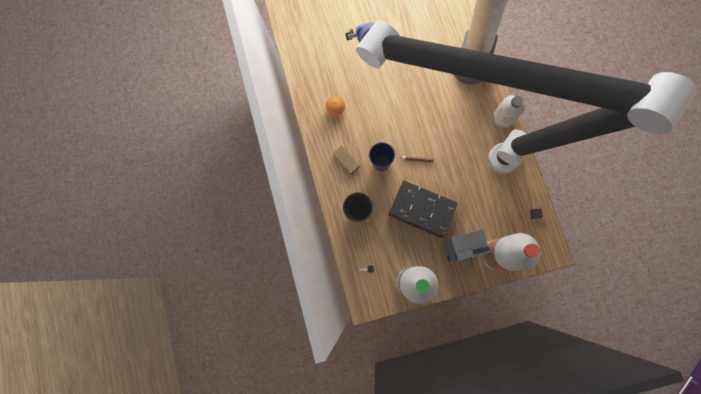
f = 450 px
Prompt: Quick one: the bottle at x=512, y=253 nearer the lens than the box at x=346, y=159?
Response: yes

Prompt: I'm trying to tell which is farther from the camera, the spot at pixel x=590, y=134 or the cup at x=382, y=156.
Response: cup at x=382, y=156

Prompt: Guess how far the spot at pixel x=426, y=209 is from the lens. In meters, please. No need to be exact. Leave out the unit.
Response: 1.3

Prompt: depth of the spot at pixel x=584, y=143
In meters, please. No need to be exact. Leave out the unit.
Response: 2.0

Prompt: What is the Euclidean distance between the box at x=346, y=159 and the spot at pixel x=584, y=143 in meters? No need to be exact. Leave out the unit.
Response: 1.3

